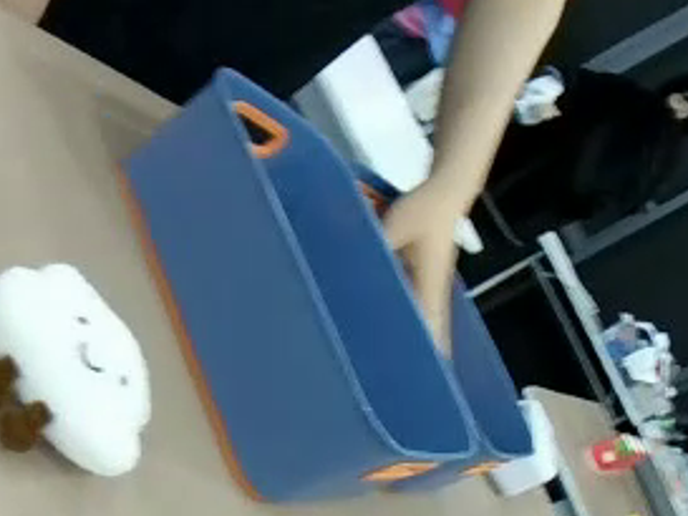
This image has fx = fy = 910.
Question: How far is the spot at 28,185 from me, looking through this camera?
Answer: 19.4 inches

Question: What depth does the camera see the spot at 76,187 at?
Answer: 21.2 inches

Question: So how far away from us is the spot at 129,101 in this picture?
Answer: 26.7 inches

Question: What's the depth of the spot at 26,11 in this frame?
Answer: 24.4 inches

